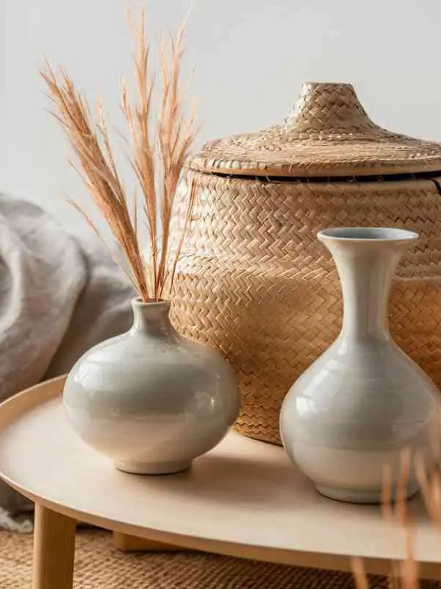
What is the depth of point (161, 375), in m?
1.097
